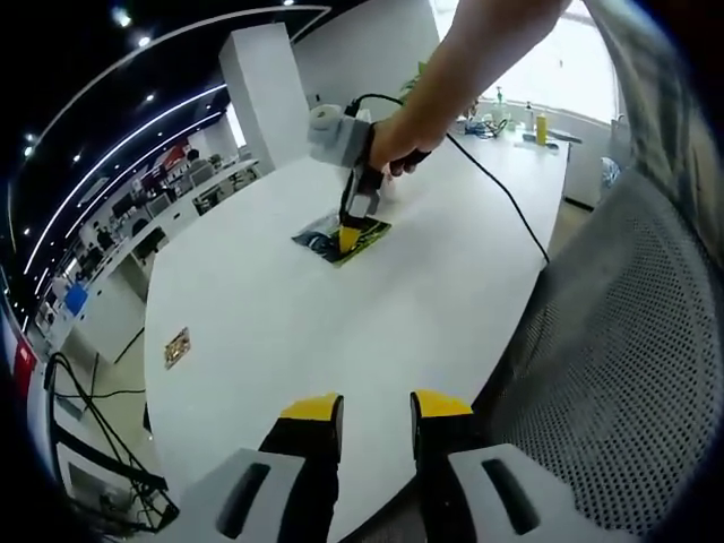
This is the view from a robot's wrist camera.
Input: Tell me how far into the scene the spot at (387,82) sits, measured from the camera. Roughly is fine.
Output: Approx. 80 in
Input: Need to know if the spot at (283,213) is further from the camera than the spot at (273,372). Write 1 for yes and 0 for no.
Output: 1
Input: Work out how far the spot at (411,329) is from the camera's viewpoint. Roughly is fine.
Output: Approx. 9 in
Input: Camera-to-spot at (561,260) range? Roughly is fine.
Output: Approx. 9 in
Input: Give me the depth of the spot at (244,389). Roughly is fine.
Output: Approx. 8 in
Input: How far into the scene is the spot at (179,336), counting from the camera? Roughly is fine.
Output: Approx. 12 in
